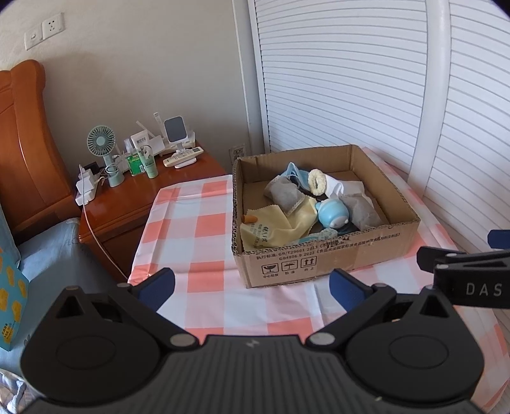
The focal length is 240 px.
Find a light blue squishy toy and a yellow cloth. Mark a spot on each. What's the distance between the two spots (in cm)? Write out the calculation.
Light blue squishy toy: pixel (333, 215), depth ≈ 32.9 cm
Yellow cloth: pixel (271, 228), depth ≈ 36.9 cm
Gap across the image ≈ 8.9 cm
Depth gap = 36.9 − 32.9 = 4.0 cm
Straight-line distance = √(gap across the image² + depth gap²) = √(8.9² + 4.0²) = 9.8 cm
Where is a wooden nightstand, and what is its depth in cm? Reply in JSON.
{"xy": [127, 197], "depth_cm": 63.9}
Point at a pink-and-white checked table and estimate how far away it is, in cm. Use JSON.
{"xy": [204, 229], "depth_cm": 41.8}
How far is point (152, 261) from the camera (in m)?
0.365
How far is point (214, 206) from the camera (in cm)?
46.4
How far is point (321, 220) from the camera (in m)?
0.344
